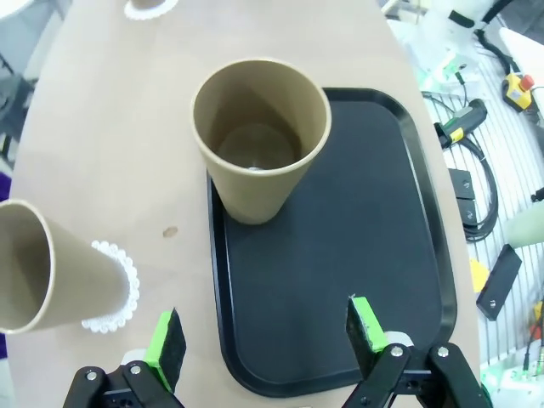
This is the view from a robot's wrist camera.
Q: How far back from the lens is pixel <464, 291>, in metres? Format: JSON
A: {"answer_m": 0.318}
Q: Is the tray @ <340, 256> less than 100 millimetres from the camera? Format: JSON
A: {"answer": false}
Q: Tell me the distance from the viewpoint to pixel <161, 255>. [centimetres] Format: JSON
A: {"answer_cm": 30.4}
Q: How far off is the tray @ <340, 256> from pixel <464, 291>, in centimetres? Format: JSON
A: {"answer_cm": 17.4}
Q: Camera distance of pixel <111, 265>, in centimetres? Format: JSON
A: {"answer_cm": 26.1}
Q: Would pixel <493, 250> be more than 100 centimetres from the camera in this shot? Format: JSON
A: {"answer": false}
